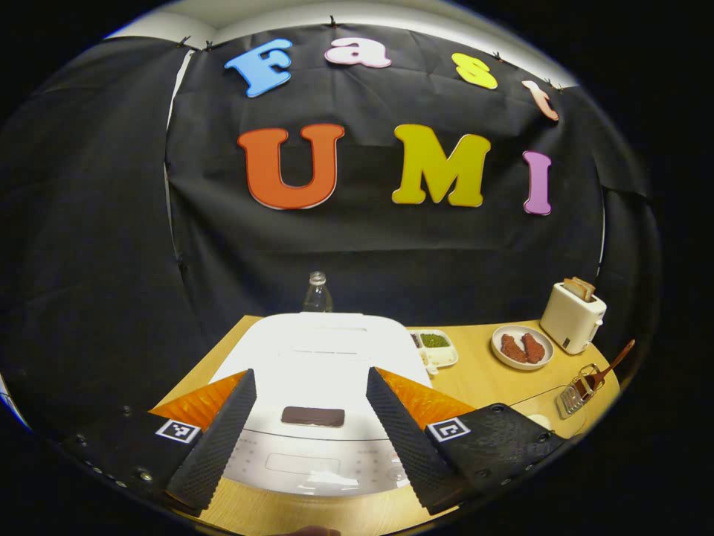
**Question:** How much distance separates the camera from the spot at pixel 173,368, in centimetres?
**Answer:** Roughly 56.4 centimetres

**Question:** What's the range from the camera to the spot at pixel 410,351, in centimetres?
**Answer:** Roughly 25.0 centimetres

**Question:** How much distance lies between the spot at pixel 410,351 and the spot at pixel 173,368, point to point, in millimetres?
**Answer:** Roughly 799 millimetres

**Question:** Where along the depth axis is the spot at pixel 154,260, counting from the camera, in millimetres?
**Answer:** Roughly 513 millimetres

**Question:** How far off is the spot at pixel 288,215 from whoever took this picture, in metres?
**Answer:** Roughly 0.641 metres

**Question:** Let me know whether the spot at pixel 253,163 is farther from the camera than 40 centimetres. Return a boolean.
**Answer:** True

